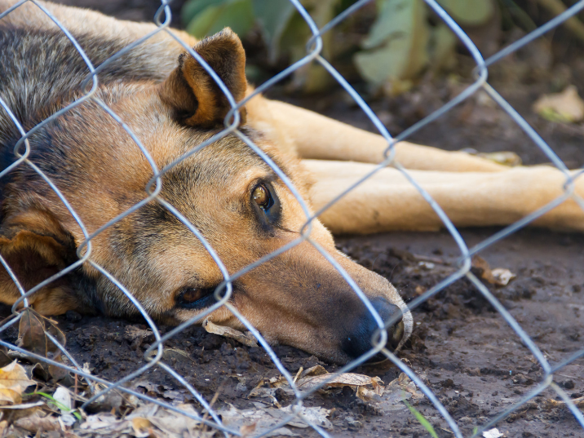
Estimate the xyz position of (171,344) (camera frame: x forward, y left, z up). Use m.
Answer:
(2.58, 0.54, -0.56)

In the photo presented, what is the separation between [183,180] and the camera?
2.62 metres

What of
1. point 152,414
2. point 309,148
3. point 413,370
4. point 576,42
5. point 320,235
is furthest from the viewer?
point 576,42

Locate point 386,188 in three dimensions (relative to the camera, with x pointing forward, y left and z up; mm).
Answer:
(3912, -641, 211)

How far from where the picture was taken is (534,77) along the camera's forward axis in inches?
236

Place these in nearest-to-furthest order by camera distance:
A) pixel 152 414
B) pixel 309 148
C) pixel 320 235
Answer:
pixel 152 414 → pixel 320 235 → pixel 309 148

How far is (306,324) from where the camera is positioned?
2.51 metres

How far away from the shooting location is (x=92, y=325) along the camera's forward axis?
9.32ft

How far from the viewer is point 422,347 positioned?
2.61m

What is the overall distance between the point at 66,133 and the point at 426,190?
2.22 m

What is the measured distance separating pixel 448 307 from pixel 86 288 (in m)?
1.87

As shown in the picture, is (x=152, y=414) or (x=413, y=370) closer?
(x=152, y=414)

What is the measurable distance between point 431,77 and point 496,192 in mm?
2625

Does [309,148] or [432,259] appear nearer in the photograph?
[432,259]

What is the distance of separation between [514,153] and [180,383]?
3706mm

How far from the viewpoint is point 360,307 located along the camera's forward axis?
239 cm

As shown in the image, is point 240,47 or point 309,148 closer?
point 240,47

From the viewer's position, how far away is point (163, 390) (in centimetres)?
224

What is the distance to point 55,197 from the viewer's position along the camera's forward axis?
2.76 meters

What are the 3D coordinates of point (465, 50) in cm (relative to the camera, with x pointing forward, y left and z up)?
(648, -196, 190)

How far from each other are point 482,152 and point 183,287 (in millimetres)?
3265

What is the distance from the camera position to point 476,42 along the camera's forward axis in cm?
603

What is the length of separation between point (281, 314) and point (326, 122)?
231cm
